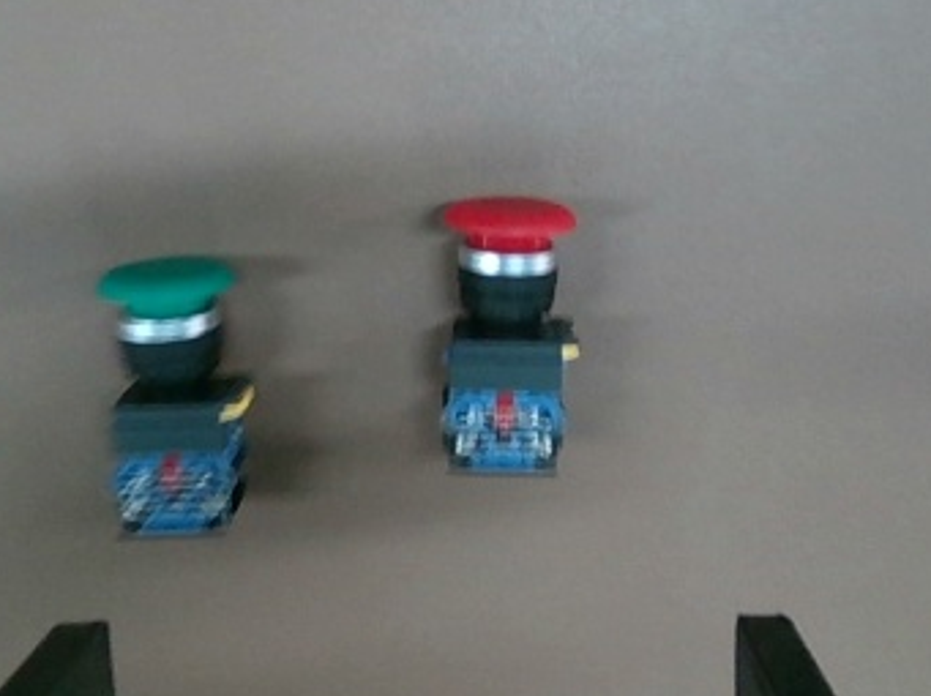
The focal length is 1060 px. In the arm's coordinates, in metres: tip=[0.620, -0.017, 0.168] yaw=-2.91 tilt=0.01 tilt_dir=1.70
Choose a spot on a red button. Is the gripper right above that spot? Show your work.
Red button: at (492, 222)
Where the gripper would land: (454, 388)
Gap right in the picture ≈ 0.012 m
Gap up in the picture ≈ 0.050 m
Picture right, in the arm's axes = (cos(yaw), sin(yaw)) = (cos(-2.91), sin(-2.91)) = (-0.973, -0.230)
Picture up, in the arm's axes = (-sin(yaw), cos(yaw)) = (0.230, -0.973)
Move = gap right × picture right + gap up × picture up = 0.012 × (-0.973, -0.230) + 0.050 × (0.230, -0.973) = (0.000, -0.051) m
New position = tip + move = (0.620, -0.017) + (0.000, -0.051) = (0.620, -0.068) m
Distance to move = √(0.000² + (-0.051)²) = 0.051 m
Lined up (within 0.02 m)? 0.051 ≥ 0.02, so no
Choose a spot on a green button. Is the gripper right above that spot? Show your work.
Green button: at (165, 287)
Where the gripper would land: (454, 388)
Gap right in the picture ≈ -0.084 m
Gap up in the picture ≈ 0.032 m
Picture right, in the arm's axes = (cos(yaw), sin(yaw)) = (cos(-2.91), sin(-2.91)) = (-0.973, -0.230)
Picture up, in the arm's axes = (-sin(yaw), cos(yaw)) = (0.230, -0.973)
Move = gap right × picture right + gap up × picture up = -0.084 × (-0.973, -0.230) + 0.032 × (0.230, -0.973) = (0.089, -0.012) m
New position = tip + move = (0.620, -0.017) + (0.089, -0.012) = (0.709, -0.029) m
Distance to move = √(0.089² + (-0.012)²) = 0.090 m
Lined up (within 0.02 m)? 0.090 ≥ 0.02, so no
